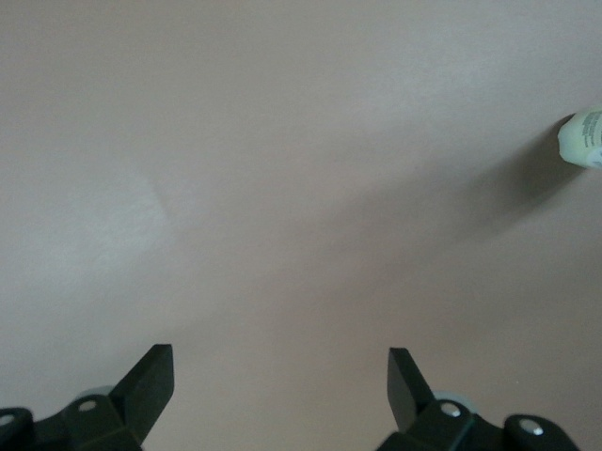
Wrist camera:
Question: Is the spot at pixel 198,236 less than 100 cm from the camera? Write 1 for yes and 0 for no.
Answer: 1

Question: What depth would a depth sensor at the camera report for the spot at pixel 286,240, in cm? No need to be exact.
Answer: 45 cm

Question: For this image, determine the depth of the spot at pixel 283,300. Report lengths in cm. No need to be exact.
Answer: 46 cm

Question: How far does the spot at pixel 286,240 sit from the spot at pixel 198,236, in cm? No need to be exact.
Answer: 11 cm

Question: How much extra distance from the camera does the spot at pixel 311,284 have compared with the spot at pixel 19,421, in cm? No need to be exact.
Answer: 36 cm

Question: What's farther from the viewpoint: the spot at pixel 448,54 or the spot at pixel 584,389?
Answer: The spot at pixel 584,389

